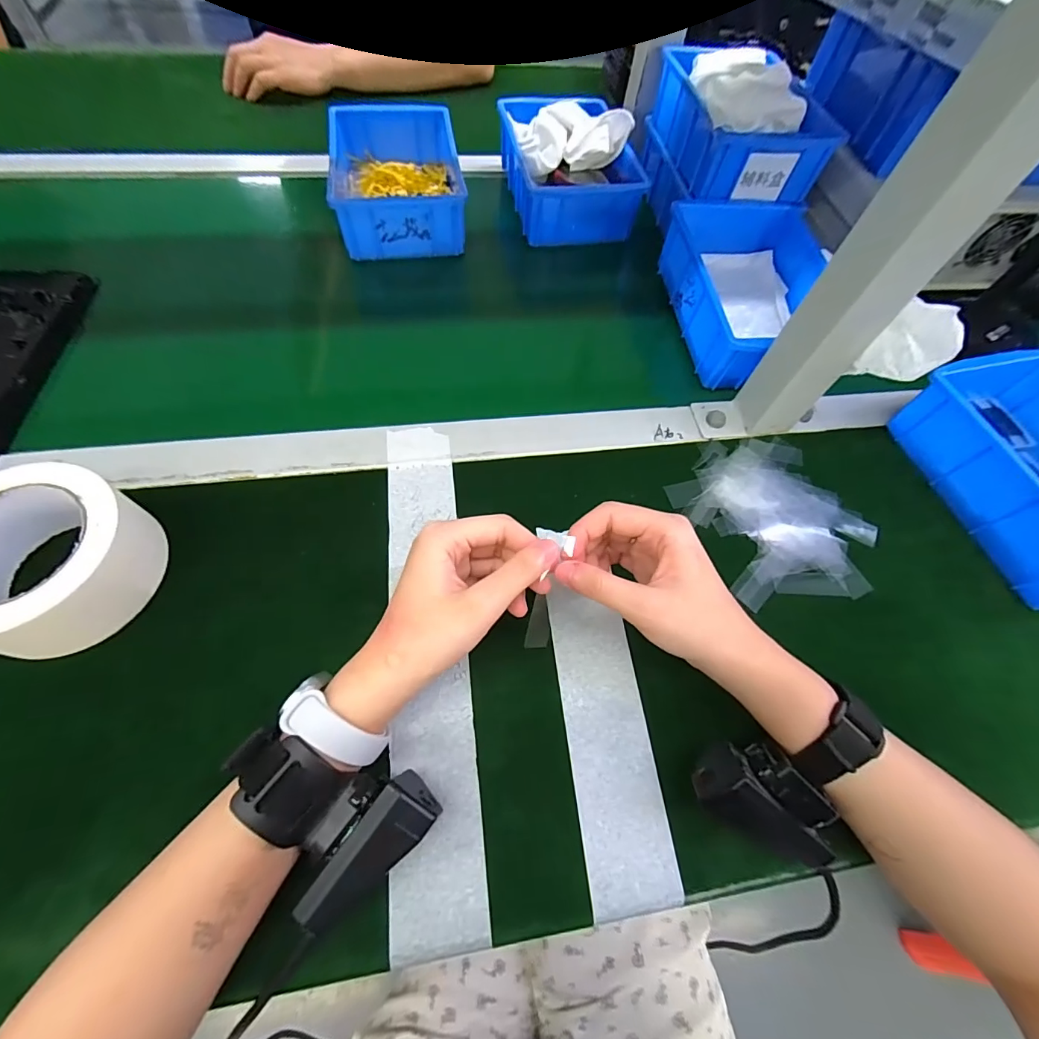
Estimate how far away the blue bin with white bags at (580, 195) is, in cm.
54.2
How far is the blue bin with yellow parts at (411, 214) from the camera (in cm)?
52.1
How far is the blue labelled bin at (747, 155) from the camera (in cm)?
50.7
